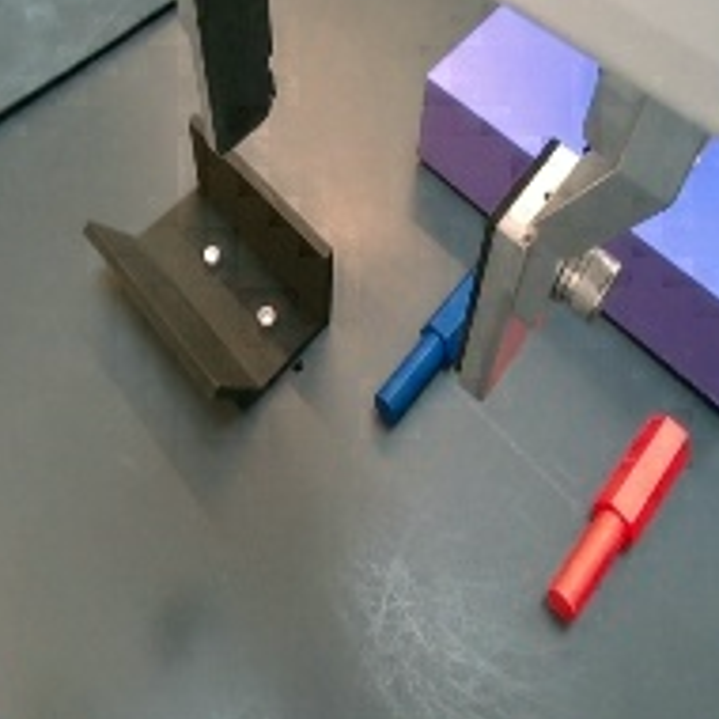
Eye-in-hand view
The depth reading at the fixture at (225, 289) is 354mm.
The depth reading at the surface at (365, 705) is 270mm.
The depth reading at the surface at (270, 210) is 332mm.
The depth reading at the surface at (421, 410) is 336mm.
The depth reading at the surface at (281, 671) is 273mm.
